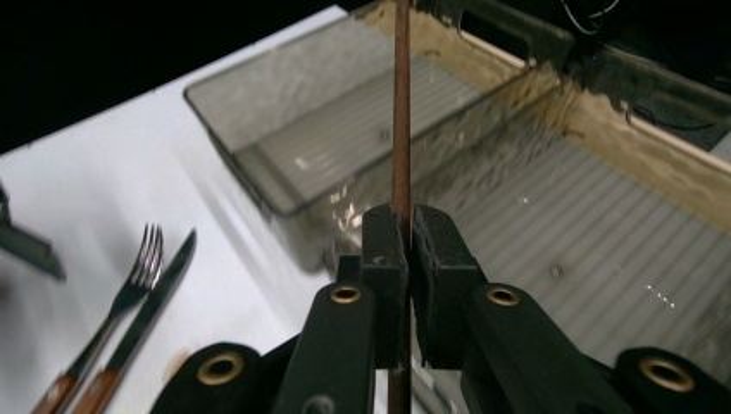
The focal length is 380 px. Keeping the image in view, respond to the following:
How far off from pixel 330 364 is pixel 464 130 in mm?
230

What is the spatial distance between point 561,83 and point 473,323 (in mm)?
245

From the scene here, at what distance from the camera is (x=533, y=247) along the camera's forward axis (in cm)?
26.2

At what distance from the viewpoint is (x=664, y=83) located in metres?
0.25

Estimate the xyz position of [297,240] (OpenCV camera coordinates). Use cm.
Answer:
(-4.1, 2.0, 22.5)

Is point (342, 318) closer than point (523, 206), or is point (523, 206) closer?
point (342, 318)

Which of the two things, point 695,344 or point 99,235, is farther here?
point 99,235

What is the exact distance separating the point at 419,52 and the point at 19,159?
41.5 cm

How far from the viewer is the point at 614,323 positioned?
0.23 meters

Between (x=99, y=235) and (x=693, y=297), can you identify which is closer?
(x=693, y=297)

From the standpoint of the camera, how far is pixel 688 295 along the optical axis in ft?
0.77

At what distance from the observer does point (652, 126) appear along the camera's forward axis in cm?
27.3

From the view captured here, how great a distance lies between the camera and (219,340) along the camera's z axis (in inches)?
9.79

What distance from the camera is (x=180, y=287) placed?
0.876 feet

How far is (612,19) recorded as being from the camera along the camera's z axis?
4.322ft

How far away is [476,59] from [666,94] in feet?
0.54

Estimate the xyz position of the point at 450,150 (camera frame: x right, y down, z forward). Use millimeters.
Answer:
(60, -39, 263)
